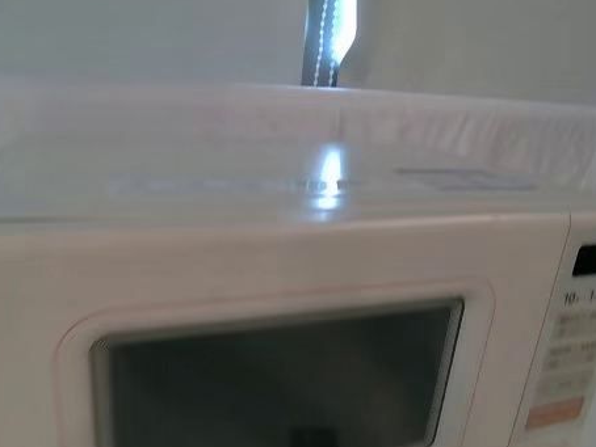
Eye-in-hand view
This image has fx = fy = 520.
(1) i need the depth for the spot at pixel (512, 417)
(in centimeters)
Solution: Estimated at 38.4 centimetres.
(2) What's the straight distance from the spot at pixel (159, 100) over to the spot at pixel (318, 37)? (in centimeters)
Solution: Roughly 39.7 centimetres.
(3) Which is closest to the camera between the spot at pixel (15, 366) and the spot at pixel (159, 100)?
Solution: The spot at pixel (15, 366) is nearer the lens.
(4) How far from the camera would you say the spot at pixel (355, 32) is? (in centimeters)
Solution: About 87.4 centimetres.
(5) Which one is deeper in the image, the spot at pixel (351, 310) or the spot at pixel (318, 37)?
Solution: The spot at pixel (318, 37) is the farther one.
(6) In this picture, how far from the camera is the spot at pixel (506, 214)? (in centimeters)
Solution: The camera is 32.6 centimetres from the spot at pixel (506, 214).
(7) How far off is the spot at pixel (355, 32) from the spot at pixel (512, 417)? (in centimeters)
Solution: 67.4 centimetres
